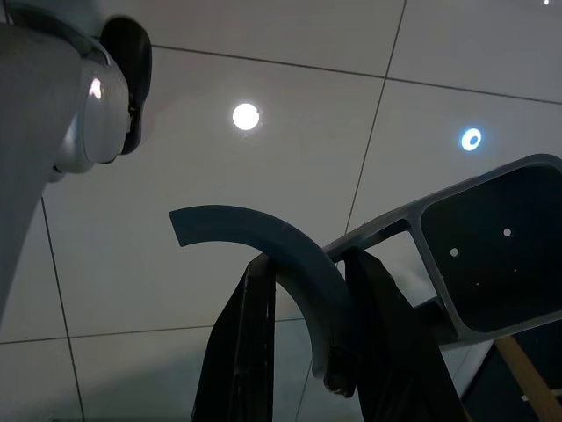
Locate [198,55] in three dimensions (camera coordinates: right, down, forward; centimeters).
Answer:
(-13.6, -24.3, 57.5)

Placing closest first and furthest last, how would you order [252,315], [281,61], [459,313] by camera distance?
[252,315], [459,313], [281,61]

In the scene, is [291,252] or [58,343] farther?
[58,343]

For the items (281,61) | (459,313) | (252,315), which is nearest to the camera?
(252,315)

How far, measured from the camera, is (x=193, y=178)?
2.154 ft

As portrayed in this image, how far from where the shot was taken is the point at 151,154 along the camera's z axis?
0.619 metres

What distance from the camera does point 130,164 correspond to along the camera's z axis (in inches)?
24.31

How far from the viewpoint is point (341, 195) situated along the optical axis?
2.431 feet

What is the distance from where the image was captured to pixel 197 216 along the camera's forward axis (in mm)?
91

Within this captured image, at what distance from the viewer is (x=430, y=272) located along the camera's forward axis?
0.350 feet

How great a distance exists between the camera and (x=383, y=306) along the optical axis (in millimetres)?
77

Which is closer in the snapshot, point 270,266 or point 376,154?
point 270,266

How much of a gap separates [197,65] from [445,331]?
576 millimetres

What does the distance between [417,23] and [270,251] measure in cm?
69.6

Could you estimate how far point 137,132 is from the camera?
0.543 meters

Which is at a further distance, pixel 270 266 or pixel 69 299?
pixel 69 299

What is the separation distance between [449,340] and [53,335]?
0.859m

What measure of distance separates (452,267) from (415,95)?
656 millimetres

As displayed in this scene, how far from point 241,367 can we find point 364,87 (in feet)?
2.172

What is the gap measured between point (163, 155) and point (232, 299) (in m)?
0.586

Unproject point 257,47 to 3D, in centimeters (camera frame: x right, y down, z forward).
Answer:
(-4.1, -26.4, 59.3)

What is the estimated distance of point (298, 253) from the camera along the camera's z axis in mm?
91

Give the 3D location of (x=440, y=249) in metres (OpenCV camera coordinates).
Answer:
(0.056, 0.015, 0.127)
